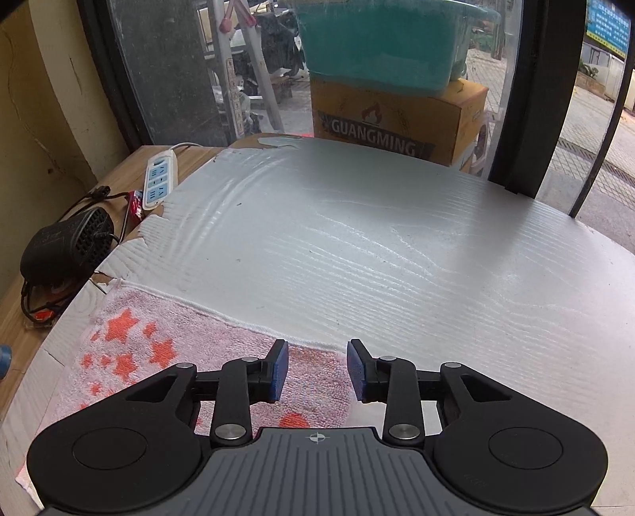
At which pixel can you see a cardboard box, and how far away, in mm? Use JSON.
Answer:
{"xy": [397, 119], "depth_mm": 447}

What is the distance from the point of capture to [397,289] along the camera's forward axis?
0.233 meters

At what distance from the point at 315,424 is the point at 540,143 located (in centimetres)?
36.6

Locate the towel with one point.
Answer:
(222, 357)

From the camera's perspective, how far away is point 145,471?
0.132 ft

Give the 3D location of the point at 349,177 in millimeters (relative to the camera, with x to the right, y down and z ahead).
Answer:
(37, -112, 330)

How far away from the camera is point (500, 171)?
322 mm

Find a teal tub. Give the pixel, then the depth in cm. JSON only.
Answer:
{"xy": [381, 44], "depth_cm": 32.9}

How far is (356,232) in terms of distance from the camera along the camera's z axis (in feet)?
0.899

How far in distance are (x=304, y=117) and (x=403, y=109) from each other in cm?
20.3

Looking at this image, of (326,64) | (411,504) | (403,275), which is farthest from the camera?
(326,64)

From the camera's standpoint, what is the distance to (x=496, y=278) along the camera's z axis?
0.757 ft

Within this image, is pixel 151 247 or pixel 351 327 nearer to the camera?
pixel 351 327

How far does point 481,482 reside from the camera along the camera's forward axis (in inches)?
1.52

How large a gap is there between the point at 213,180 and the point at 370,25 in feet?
1.032

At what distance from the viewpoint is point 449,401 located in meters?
0.072

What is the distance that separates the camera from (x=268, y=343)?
21.1cm

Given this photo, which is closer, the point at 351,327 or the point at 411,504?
the point at 411,504

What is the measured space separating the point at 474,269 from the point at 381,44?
1.131 feet

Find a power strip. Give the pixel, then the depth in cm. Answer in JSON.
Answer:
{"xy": [159, 181], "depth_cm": 38.8}

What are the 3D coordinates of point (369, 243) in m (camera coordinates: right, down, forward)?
(0.047, -0.027, 0.265)
